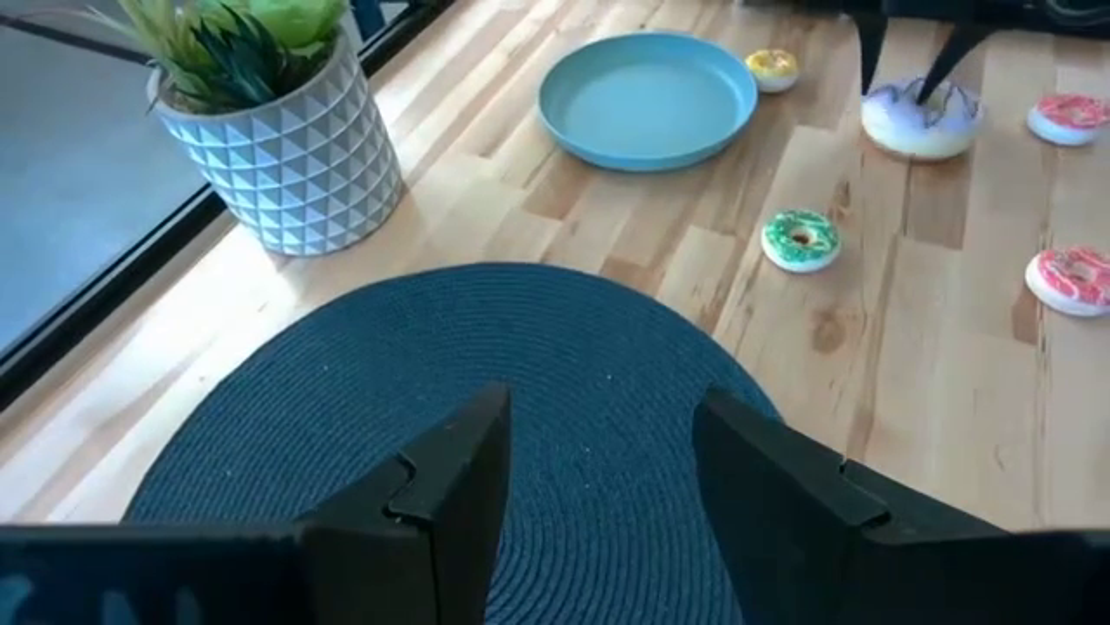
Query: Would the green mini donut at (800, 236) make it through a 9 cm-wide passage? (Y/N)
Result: Y
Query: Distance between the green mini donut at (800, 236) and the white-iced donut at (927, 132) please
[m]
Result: 0.148 m
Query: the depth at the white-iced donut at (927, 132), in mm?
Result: 425 mm
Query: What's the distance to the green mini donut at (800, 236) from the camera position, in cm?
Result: 38.6 cm
